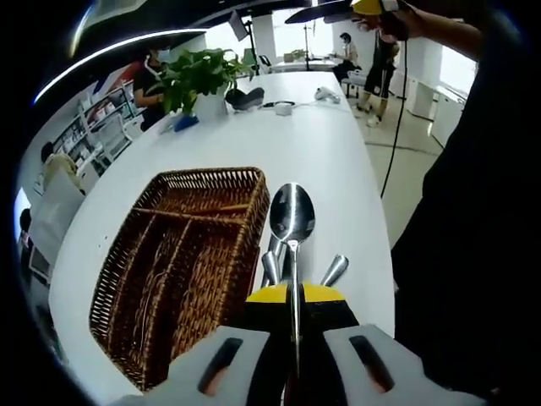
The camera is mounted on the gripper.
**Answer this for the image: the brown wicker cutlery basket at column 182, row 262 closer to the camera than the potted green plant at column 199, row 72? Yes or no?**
yes

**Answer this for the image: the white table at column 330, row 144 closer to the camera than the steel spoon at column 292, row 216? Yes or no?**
no

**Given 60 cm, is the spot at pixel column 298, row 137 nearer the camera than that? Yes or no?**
yes

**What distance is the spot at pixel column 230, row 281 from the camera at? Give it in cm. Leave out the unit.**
15.9

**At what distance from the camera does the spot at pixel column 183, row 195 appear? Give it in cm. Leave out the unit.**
31.1

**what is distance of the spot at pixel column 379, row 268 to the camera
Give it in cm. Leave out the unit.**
19.7

